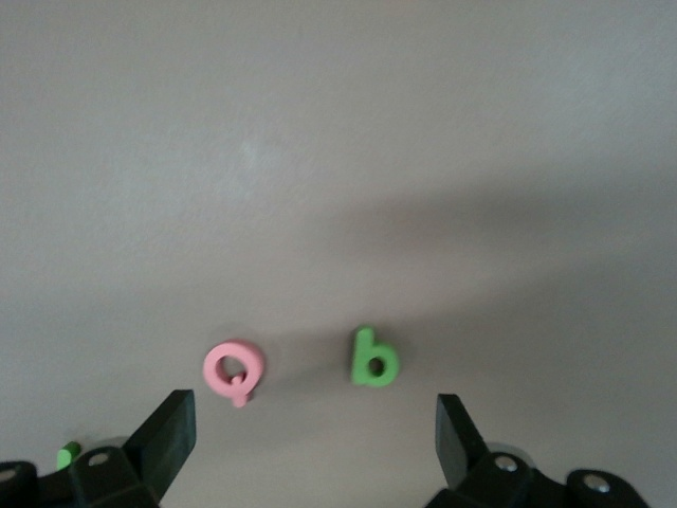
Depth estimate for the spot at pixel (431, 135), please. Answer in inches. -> Around 8.5 inches.
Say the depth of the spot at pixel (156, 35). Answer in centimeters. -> Around 21.5 centimeters.
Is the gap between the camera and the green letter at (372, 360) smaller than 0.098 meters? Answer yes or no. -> No.
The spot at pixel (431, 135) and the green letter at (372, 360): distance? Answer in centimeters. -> Around 12.7 centimeters.
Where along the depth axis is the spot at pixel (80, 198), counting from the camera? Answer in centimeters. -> Around 23.2 centimeters.
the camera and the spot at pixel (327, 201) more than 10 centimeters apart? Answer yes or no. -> Yes.
